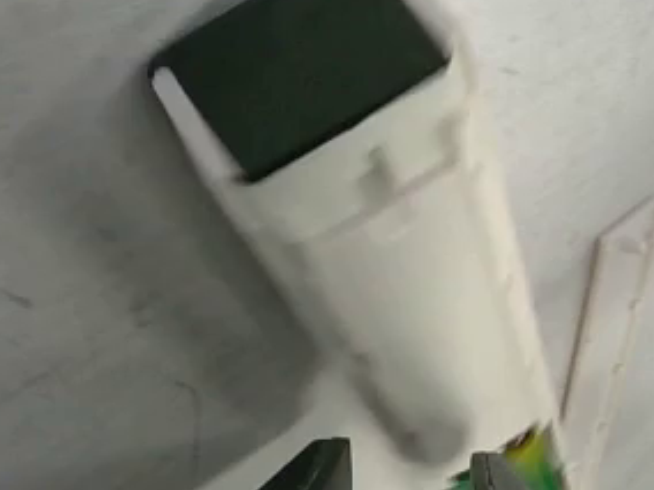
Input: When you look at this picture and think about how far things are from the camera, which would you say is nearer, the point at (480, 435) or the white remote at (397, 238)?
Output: the white remote at (397, 238)
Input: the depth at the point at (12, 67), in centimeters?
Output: 9.3cm
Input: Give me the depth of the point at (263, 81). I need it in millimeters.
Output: 99mm
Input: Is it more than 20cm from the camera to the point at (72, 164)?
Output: no
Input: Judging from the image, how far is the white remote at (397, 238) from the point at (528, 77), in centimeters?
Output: 6.4cm
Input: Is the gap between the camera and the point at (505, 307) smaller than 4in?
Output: no
